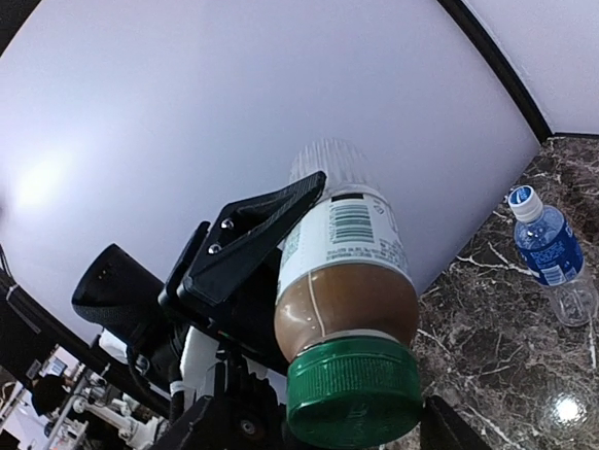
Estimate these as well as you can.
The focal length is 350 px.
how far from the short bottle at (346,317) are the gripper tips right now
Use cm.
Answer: 3.0
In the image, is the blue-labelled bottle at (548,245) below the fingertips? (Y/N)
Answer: N.
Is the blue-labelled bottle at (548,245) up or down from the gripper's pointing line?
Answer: down
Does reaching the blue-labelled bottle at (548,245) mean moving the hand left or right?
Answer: right
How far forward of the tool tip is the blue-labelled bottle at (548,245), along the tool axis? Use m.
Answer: 0.205
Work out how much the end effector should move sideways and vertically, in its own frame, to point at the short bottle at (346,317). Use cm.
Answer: right 0.7 and up 2.1
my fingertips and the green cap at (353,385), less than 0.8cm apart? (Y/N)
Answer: N.
